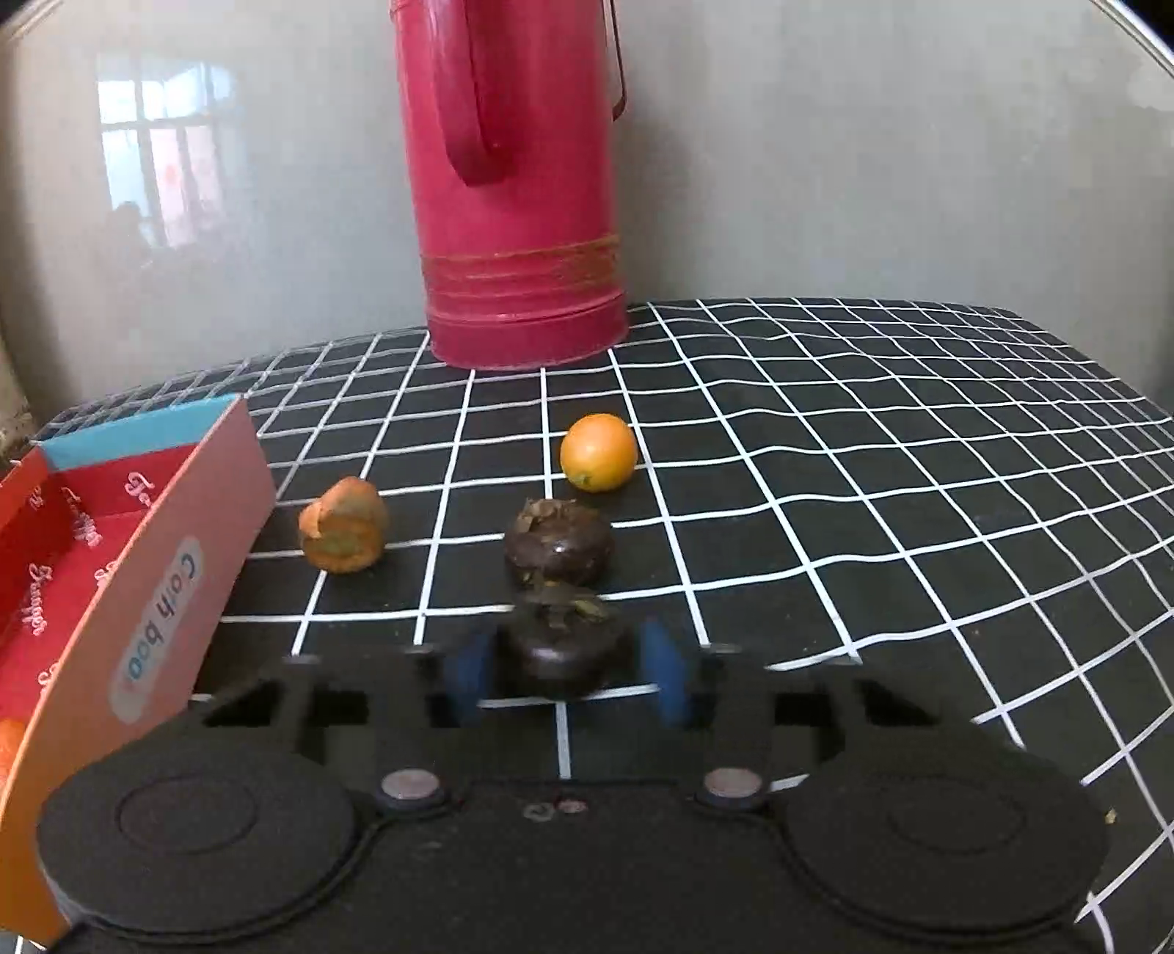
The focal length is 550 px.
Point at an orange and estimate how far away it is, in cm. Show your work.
Position in the image: (599, 452)
Edges: (594, 413), (602, 493)
Apparent size = √((602 − 594)² + (493 − 413)²) = 80 px
True size ≈ 3.3 cm
Distance from the camera = focal length × true size ÷ apparent size = 550 × 3.3 ÷ 80 = 22.7 cm
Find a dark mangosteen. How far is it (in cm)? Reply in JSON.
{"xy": [558, 650], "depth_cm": 13.4}
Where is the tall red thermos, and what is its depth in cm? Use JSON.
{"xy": [514, 184], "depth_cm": 28.0}
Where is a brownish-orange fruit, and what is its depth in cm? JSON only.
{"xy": [343, 534], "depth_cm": 18.4}
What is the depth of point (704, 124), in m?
0.380
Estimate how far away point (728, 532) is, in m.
0.205
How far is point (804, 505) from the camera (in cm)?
21.4
